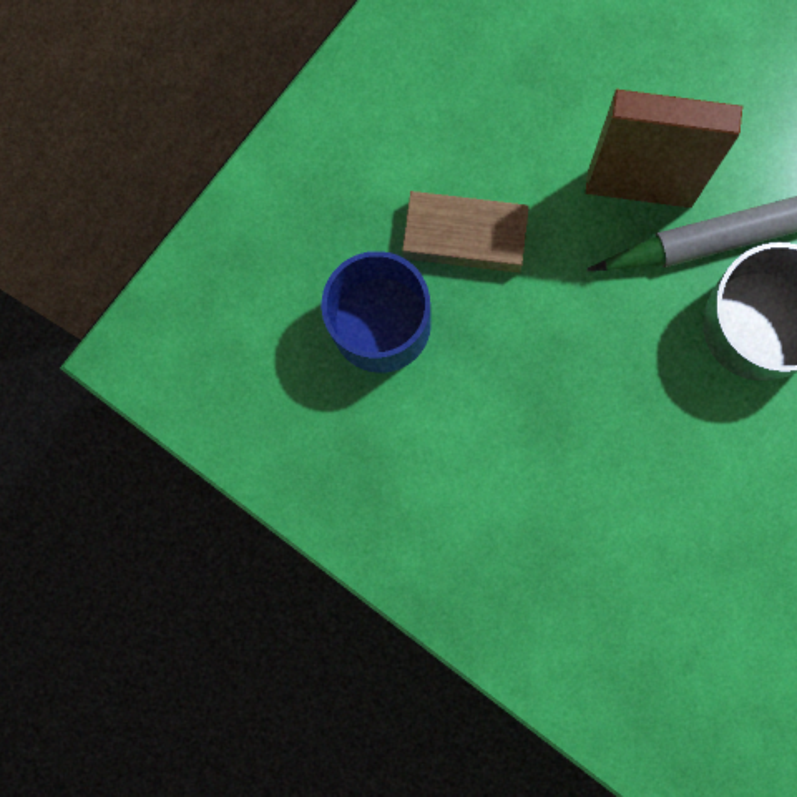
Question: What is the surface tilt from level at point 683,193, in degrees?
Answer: 90

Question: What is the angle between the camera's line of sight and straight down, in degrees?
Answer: 9

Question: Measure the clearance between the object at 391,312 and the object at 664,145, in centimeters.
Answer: 10.2

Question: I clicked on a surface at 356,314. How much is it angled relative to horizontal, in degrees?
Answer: 0

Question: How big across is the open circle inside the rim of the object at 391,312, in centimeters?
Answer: 4.8

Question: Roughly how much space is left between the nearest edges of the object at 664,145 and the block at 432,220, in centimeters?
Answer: 3.3

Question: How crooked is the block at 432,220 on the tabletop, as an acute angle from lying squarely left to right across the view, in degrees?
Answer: 7

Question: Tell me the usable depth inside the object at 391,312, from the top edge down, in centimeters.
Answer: 4.2

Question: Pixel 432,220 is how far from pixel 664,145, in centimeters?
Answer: 12.8

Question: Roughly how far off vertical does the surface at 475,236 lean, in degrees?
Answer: 90

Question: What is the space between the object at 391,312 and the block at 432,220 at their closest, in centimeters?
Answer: 1.0

